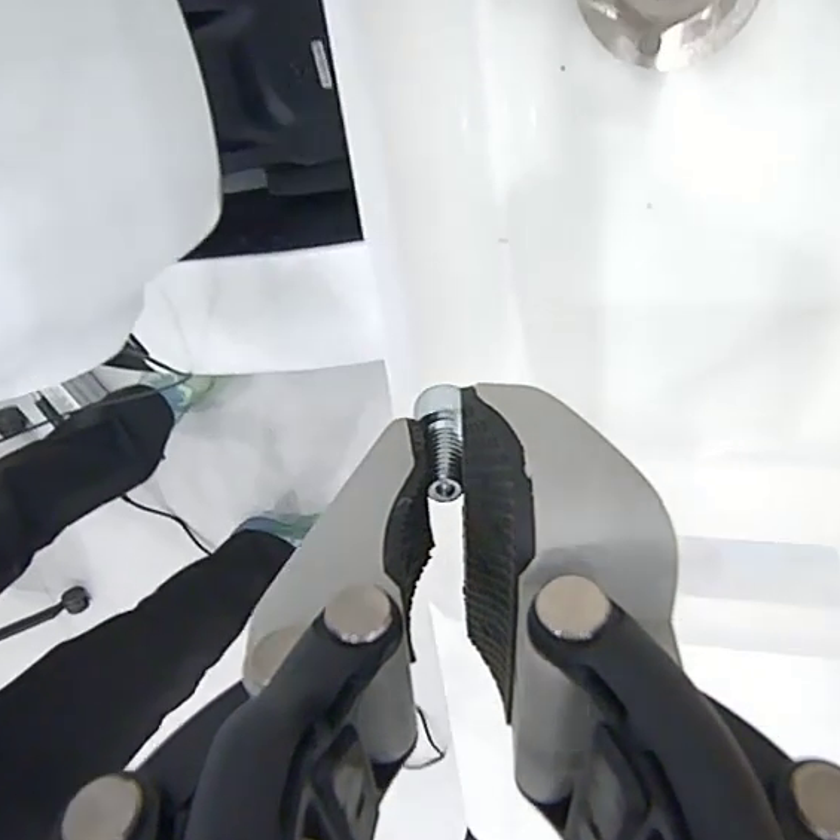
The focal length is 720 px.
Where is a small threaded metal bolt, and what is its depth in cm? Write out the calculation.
Pixel: (437, 412)
Opposite edges: (436, 385), (444, 502)
Span in pixels = √((444 - 436)² + (502 - 385)²) = 117 px
Actual span ≈ 2.1 cm
Distance from the camera = focal length · actual span / span in pixels = 720 · 2.1 / 117 = 12.9 cm
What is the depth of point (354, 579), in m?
0.094
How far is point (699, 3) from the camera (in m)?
0.193
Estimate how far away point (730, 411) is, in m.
0.275
